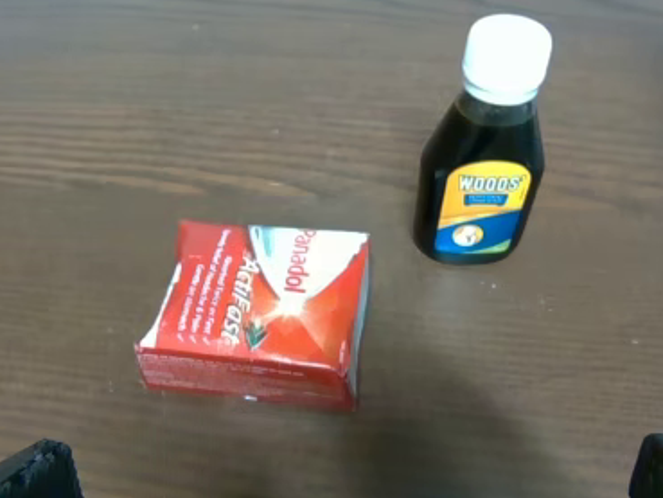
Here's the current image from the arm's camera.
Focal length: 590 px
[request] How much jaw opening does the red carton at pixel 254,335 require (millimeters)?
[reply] about 78 millimeters
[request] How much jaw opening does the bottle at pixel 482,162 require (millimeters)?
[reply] about 46 millimeters
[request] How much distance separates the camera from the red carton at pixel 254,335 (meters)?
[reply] about 0.219 meters
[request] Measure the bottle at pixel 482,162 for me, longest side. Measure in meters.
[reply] about 0.110 meters
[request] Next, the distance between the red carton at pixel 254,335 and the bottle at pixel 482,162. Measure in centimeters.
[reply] about 11.3 centimeters
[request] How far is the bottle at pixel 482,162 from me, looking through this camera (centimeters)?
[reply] about 23.5 centimeters
